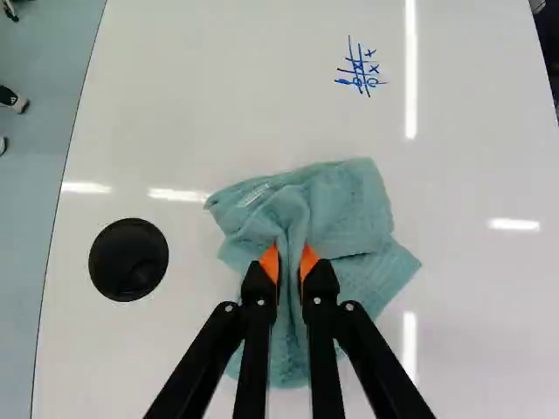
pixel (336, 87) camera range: 10.0 in
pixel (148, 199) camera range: 9.4 in
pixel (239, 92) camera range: 10.0 in
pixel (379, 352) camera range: 3.8 in
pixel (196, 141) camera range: 9.7 in
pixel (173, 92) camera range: 10.1 in
